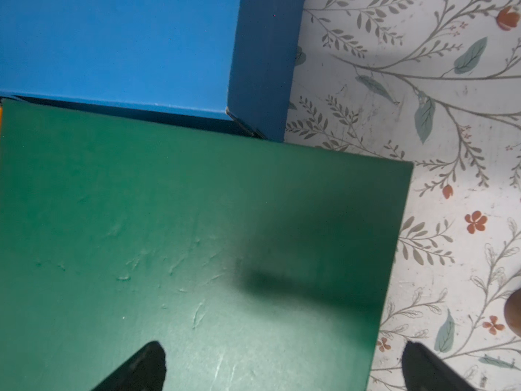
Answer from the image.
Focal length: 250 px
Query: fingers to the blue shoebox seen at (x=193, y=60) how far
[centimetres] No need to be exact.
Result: I'd put it at 14 centimetres.
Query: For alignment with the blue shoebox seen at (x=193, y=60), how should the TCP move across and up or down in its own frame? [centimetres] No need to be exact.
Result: It's 5 centimetres left and 10 centimetres up.
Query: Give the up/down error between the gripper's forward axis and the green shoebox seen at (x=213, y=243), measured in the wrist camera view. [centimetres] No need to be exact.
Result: Moving 2 centimetres up aligns it.
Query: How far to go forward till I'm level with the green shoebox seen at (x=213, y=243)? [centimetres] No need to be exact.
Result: Close to 5 centimetres.
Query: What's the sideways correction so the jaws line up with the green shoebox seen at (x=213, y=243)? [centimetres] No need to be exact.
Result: That's 4 centimetres left.
